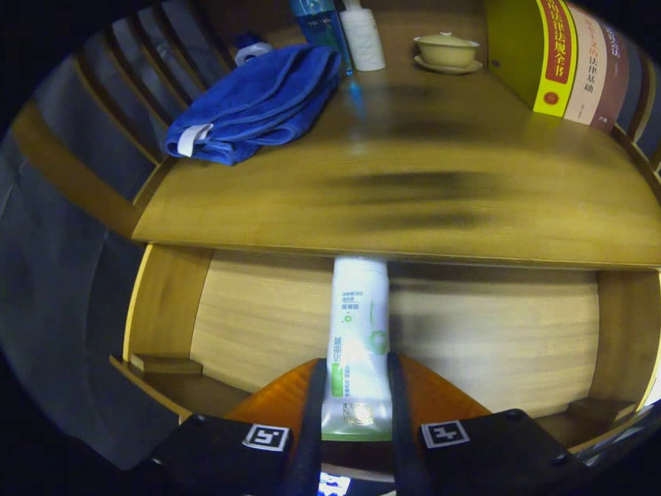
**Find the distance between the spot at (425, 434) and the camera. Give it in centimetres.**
5.4 cm

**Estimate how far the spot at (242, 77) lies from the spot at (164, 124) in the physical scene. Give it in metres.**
0.109 m

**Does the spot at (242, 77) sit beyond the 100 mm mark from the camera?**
yep

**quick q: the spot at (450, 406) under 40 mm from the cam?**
nope

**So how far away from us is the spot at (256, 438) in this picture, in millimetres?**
55 mm

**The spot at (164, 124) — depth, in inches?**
8.8 in

